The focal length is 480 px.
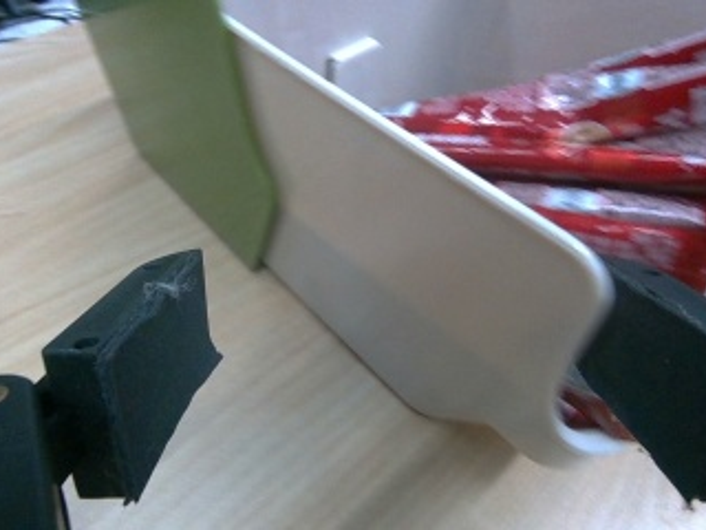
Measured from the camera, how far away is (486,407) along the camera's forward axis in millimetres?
132

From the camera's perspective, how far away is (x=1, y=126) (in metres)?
0.286

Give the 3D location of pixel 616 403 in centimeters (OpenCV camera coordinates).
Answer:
(4.4, 2.3, 8.0)

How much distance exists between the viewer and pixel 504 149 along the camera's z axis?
0.123 meters

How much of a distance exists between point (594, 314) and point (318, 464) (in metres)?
0.120

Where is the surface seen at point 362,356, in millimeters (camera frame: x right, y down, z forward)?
(4, 36, 186)

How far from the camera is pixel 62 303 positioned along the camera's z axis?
206 mm

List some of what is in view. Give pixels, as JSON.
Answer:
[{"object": "sachets", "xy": [629, 142]}]

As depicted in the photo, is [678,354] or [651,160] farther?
[651,160]

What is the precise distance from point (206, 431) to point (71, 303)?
89 millimetres

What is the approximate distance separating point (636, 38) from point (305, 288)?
153 millimetres

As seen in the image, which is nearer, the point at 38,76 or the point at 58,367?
the point at 58,367

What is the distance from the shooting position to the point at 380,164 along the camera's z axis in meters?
0.100

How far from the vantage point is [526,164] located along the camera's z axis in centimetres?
11.7

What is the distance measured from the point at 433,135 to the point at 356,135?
0.044 meters

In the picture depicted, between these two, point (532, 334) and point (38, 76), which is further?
point (38, 76)

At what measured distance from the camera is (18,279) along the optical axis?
0.213m

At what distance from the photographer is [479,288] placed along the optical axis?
0.089m
